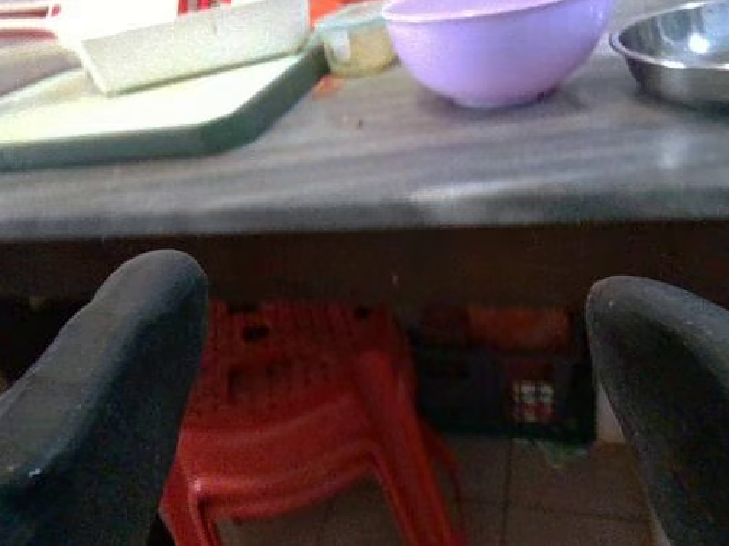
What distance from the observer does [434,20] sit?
0.299 meters

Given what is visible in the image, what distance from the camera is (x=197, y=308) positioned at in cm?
9.4

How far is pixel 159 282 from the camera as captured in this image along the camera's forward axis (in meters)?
0.084

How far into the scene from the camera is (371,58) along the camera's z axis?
0.476 metres

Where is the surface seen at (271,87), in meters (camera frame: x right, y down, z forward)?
(-0.069, -0.138, 0.432)

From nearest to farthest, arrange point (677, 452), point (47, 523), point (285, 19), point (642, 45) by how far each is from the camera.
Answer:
point (47, 523) < point (677, 452) < point (642, 45) < point (285, 19)

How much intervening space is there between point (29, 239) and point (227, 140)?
13.6 centimetres

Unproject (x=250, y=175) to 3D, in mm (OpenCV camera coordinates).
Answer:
(-67, -58, 348)

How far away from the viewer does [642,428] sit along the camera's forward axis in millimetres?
87

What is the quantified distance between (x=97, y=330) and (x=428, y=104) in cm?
34.7

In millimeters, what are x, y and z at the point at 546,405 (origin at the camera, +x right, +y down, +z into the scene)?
(282, 206, 925)

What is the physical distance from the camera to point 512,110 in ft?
1.134

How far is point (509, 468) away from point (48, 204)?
2.610 feet

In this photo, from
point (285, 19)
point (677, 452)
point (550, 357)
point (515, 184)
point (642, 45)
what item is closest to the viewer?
point (677, 452)

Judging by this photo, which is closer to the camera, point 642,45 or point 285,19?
point 642,45

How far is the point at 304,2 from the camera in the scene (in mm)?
491

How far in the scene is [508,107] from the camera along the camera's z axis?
347 mm

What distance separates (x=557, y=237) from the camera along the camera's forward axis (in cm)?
26.4

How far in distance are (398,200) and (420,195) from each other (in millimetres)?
11

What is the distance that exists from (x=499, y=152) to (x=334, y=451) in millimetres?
375

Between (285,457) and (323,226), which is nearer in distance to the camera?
(323,226)

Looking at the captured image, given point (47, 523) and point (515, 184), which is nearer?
point (47, 523)

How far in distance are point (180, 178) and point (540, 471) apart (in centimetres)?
77.9
